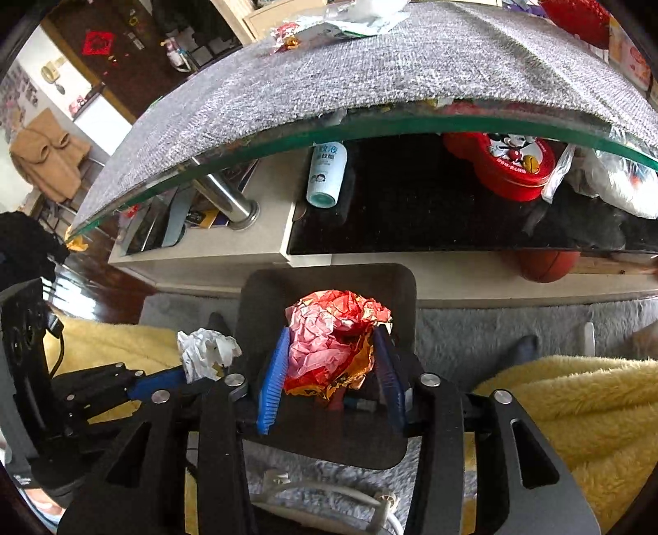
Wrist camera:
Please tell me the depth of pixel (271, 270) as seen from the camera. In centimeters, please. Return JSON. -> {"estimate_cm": 28.1}
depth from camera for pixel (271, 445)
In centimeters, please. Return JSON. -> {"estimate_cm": 20.4}
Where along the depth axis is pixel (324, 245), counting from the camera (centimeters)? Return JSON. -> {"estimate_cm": 29.5}
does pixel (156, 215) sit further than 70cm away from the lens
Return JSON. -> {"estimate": false}
